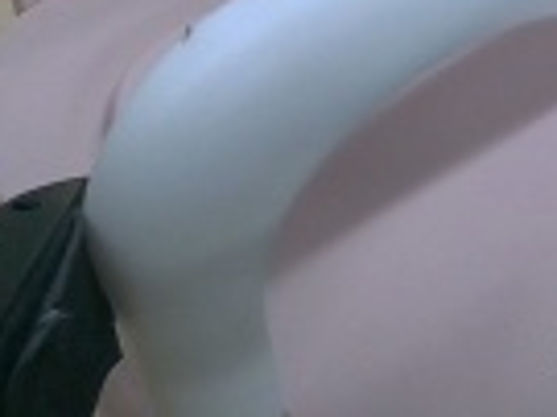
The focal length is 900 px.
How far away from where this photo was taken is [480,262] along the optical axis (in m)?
0.151

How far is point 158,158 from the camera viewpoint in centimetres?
8.5

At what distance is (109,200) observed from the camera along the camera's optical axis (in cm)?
8.8

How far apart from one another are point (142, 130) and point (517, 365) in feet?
0.276

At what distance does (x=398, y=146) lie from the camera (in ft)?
0.511

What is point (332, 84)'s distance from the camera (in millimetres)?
85

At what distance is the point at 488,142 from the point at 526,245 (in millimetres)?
20

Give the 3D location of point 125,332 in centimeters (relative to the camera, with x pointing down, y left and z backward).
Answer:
(1.4, 1.7, -9.8)

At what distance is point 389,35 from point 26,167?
0.068 metres

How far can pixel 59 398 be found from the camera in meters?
0.082

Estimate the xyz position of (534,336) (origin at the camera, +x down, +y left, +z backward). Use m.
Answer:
(0.021, -0.042, -0.148)

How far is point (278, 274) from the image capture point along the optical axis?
137 mm

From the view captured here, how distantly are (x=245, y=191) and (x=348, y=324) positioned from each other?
5.5 centimetres

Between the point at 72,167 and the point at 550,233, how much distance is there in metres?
0.084

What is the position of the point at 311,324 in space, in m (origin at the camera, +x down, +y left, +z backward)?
(0.017, -0.005, -0.135)

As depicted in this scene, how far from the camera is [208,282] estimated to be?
0.305ft

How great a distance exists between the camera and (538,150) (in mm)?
164
